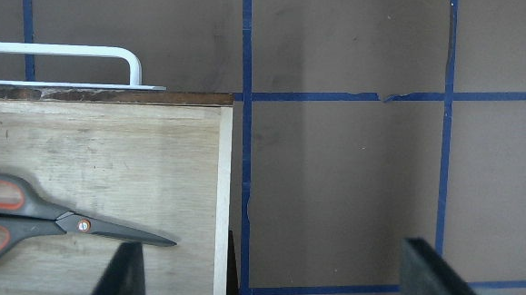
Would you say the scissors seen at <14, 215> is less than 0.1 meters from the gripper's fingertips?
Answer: No
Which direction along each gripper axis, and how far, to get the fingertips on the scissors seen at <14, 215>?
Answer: Left by 0.206 meters, then down by 0.066 meters, then forward by 0.200 meters
